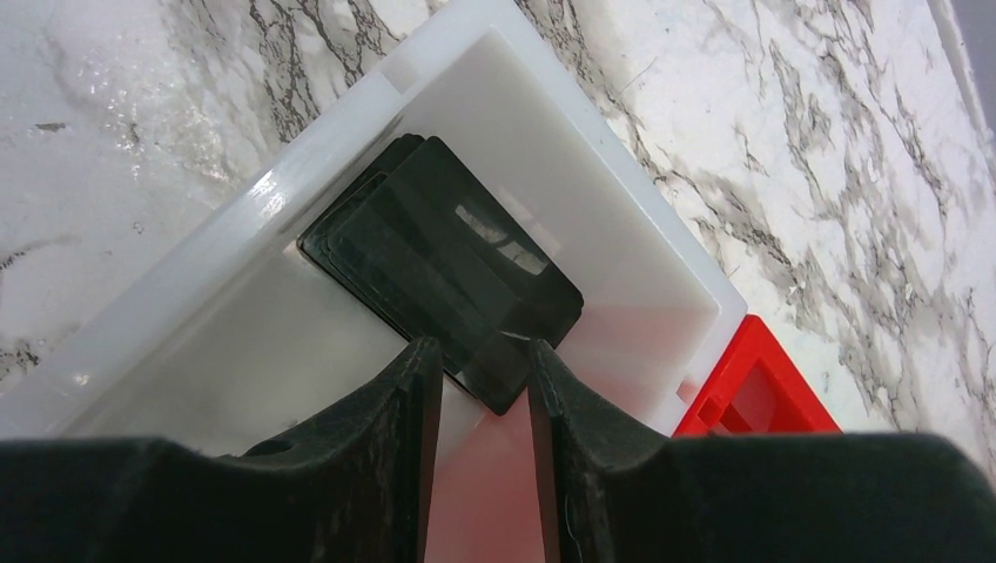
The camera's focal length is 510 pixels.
Prompt: How far in front of the end effector tip, along its axis, is the white bin at (x=352, y=129) (inches)? Answer in a sentence.
Response: Ignoring sideways offset, the white bin at (x=352, y=129) is ahead of the fingertips along the approach axis by 0.4 inches.

Prompt: does the gripper's pointing line pass within 1.5 inches of the white bin at (x=352, y=129)
Response: No

